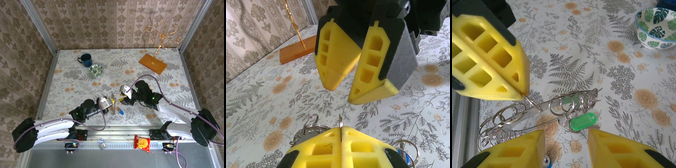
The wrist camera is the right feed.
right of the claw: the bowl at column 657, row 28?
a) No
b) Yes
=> b
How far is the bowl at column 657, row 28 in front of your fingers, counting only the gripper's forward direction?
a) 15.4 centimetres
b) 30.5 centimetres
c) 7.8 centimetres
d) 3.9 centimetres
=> b
